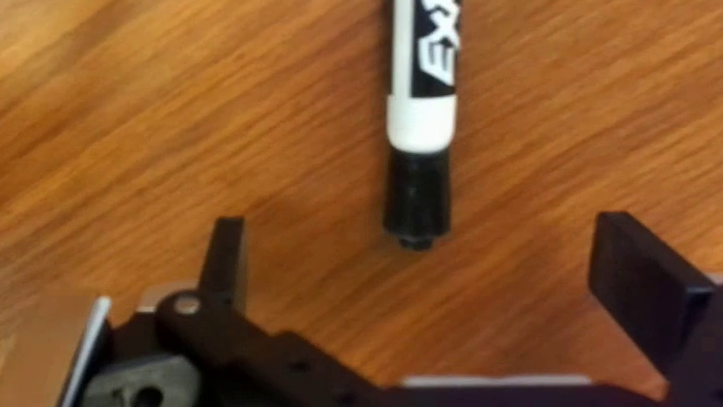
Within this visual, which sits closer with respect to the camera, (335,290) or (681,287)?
(681,287)

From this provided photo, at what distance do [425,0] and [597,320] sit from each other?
120 mm

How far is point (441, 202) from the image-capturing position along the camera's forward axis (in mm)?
187

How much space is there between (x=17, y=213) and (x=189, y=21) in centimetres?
7.7

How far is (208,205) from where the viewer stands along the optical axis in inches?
7.39

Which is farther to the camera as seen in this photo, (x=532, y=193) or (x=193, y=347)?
(x=532, y=193)

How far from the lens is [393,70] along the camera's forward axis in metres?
0.174

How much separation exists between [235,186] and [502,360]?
0.345 ft

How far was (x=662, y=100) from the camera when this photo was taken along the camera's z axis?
0.194m

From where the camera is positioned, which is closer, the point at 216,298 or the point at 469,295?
the point at 216,298

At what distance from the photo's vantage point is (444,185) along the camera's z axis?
18.6cm

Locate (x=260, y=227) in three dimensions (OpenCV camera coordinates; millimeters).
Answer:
(-31, 7, 192)

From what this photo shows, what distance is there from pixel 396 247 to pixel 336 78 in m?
0.056

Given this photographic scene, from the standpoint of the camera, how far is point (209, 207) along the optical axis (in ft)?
0.618

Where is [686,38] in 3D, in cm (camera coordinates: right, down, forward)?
(9.3, -4.7, 18.8)

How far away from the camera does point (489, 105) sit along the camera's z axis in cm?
18.8

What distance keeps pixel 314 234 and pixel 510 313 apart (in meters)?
0.069

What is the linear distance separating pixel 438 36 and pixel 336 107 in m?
0.035

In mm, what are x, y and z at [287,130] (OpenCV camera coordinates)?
(-22, -21, 183)

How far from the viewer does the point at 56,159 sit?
17.8 cm

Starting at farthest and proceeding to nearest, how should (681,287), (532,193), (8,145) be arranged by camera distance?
(532,193)
(8,145)
(681,287)

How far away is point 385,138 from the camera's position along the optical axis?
188 millimetres

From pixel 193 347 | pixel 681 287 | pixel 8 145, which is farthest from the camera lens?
pixel 8 145
